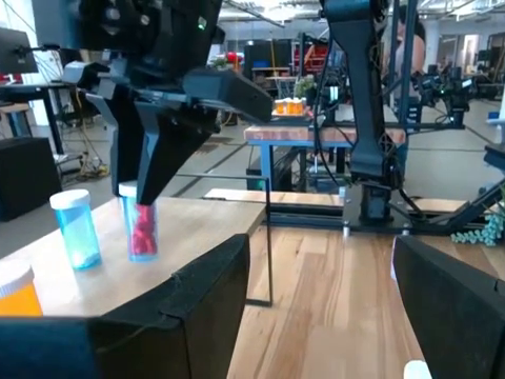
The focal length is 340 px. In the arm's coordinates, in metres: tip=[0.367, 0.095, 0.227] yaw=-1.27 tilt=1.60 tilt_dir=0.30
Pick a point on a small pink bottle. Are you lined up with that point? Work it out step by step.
Small pink bottle: pixel (140, 225)
Going straight down, the gripper lands: below the image
Offset right in the image ≈ -0.137 m
Offset up in the image ≈ 0.148 m
Image right, in the arm's axes = (cos(yaw), sin(yaw)) = (cos(-1.27), sin(-1.27)) = (0.296, -0.955)
Image up, in the arm's axes = (-sin(yaw), cos(yaw)) = (0.955, 0.296)
Move = offset right × image right + offset up × image up = -0.137 × (0.296, -0.955) + 0.148 × (0.955, 0.296) = (0.101, 0.175) m
Target = tip + move = (0.367, 0.095) + (0.101, 0.175) = (0.468, 0.270) m
Length of the move = √(0.101² + 0.175²) = 0.202 m
Lined up (within 0.02 m)? 0.202 ≥ 0.02, so no
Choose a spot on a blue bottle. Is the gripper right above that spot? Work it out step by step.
Blue bottle: pixel (75, 227)
Going straight down, the gripper lands: below the image
Offset right in the image ≈ -0.194 m
Offset up in the image ≈ 0.152 m
Image right, in the arm's axes = (cos(yaw), sin(yaw)) = (cos(-1.27), sin(-1.27)) = (0.296, -0.955)
Image up, in the arm's axes = (-sin(yaw), cos(yaw)) = (0.955, 0.296)
Move = offset right × image right + offset up × image up = -0.194 × (0.296, -0.955) + 0.152 × (0.955, 0.296) = (0.088, 0.230) m
Target = tip + move = (0.367, 0.095) + (0.088, 0.230) = (0.455, 0.325) m
Length of the move = √(0.088² + 0.230²) = 0.246 m
Lined up (within 0.02 m)? 0.246 ≥ 0.02, so no
